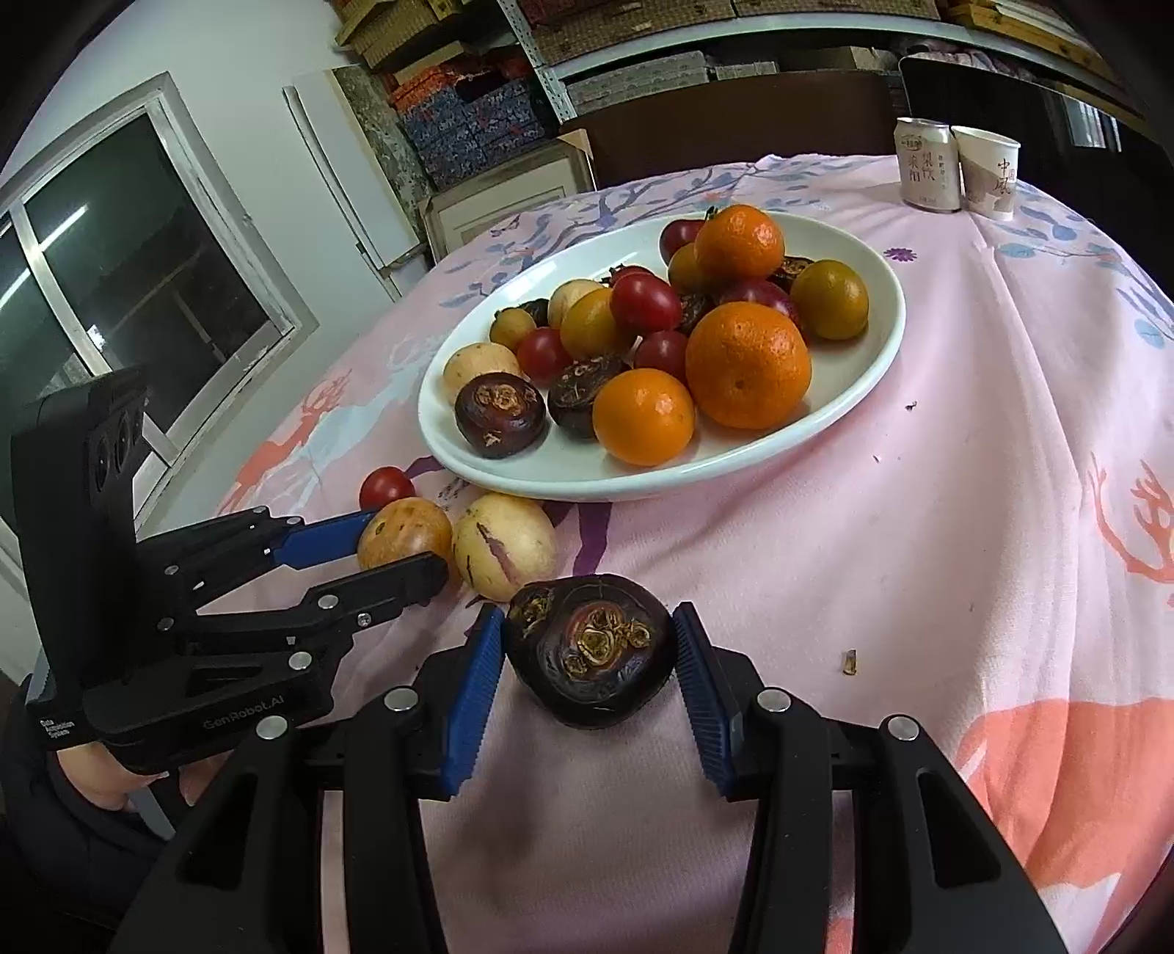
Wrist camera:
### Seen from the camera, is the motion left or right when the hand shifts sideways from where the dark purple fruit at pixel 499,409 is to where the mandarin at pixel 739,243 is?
Right

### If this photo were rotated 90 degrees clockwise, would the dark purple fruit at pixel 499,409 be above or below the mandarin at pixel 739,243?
Above

